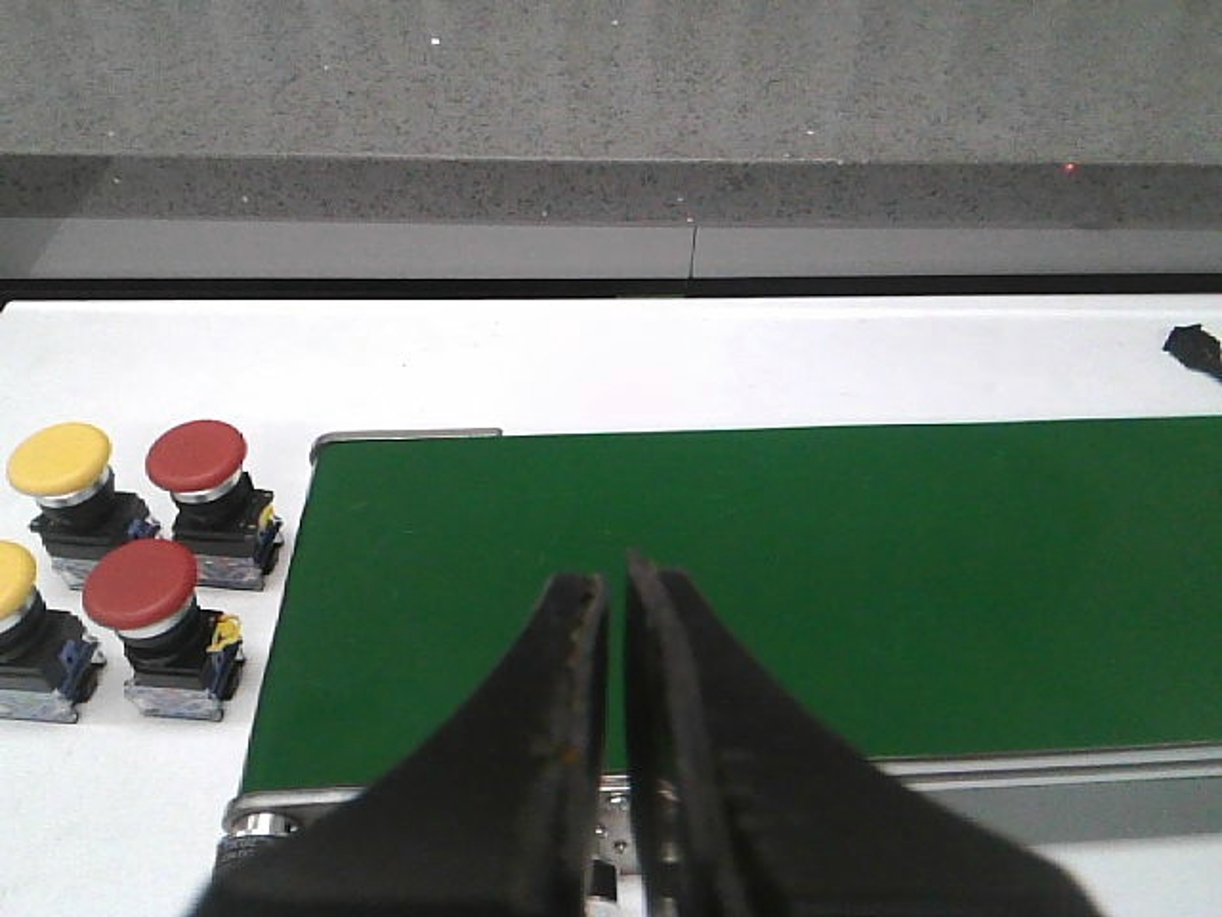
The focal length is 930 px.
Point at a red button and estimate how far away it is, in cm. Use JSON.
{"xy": [201, 453], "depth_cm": 37.8}
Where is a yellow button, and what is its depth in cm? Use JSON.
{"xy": [62, 459], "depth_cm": 37.4}
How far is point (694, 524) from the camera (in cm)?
36.7
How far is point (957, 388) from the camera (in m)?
0.529
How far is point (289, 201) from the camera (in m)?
0.529
